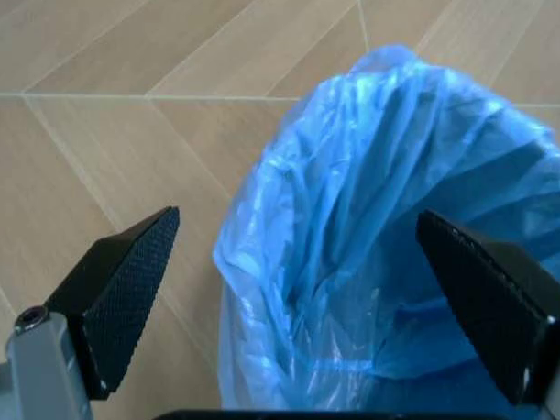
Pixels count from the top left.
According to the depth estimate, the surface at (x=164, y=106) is 48 cm from the camera.
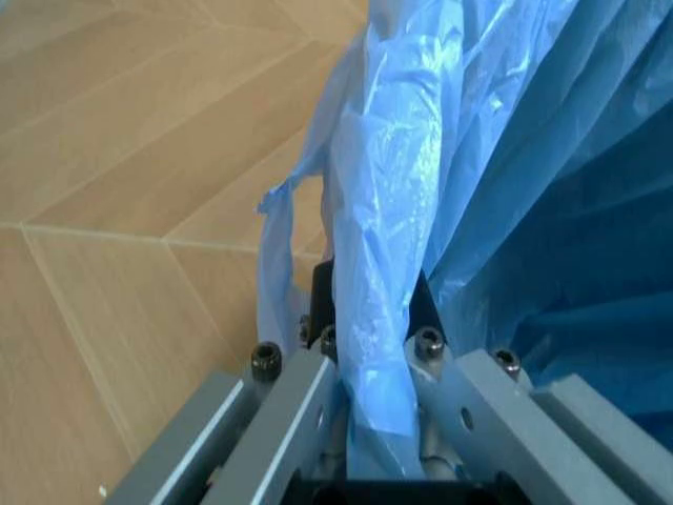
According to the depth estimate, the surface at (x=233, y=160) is 57 cm from the camera.
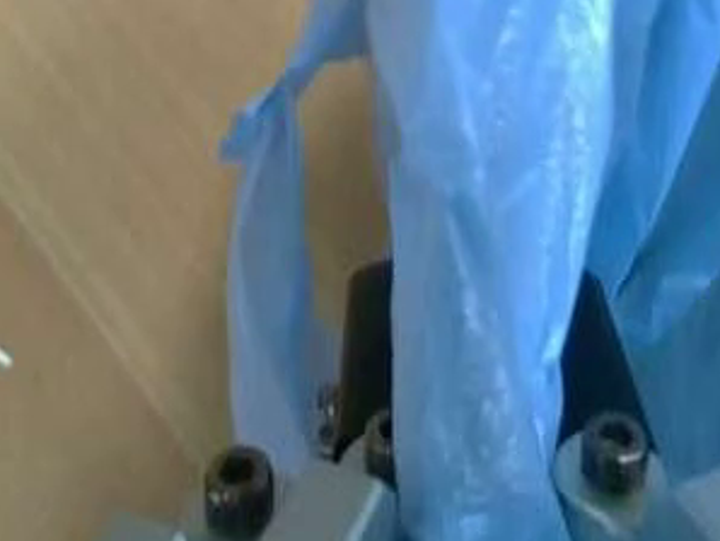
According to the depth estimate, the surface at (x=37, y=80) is 36 cm from the camera.
